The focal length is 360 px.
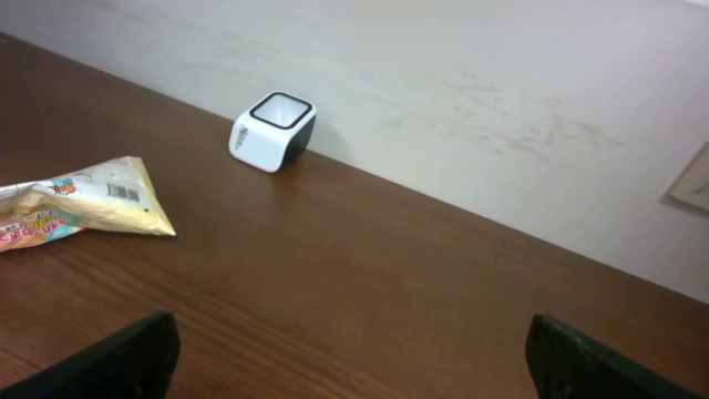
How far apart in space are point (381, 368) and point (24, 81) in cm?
69.8

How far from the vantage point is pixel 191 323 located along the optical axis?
0.283m

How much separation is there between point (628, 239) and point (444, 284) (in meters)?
0.369

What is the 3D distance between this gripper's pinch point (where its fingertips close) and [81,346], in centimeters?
24.6

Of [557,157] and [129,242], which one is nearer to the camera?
[129,242]

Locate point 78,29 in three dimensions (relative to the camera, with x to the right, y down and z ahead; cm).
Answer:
(-53.5, -33.0, 69.7)

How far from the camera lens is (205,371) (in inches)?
9.93

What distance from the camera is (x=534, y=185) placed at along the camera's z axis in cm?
57.9

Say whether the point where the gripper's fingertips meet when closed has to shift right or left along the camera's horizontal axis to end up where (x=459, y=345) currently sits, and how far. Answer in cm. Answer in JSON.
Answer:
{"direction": "right", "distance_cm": 10.4}

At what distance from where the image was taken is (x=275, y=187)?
50.4 cm

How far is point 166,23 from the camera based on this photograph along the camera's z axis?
2.110ft

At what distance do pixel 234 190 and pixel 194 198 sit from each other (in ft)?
0.182

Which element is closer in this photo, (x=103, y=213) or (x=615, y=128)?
(x=103, y=213)

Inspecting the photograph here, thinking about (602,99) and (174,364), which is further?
(602,99)

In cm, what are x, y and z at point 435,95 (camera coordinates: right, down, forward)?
(13.4, -16.1, 56.7)

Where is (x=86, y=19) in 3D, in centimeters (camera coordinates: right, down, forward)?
(-50.7, -34.3, 68.3)

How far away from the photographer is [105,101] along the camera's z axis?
59.3 cm

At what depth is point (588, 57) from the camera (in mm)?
491

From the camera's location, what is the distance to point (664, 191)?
53.1 centimetres

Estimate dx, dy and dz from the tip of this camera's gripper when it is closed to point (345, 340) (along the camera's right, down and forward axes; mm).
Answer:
(-5, 89, 216)

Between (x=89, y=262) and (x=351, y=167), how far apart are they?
1.383 ft

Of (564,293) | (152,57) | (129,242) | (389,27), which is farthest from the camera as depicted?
(152,57)

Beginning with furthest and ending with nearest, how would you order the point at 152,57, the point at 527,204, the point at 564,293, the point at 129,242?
the point at 152,57
the point at 527,204
the point at 564,293
the point at 129,242

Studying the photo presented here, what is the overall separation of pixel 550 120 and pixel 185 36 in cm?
63.0

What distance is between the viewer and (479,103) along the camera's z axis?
553 millimetres

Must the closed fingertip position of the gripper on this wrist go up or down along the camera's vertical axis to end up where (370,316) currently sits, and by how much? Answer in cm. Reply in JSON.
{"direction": "down", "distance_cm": 7.8}

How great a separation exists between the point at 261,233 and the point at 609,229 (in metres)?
0.544
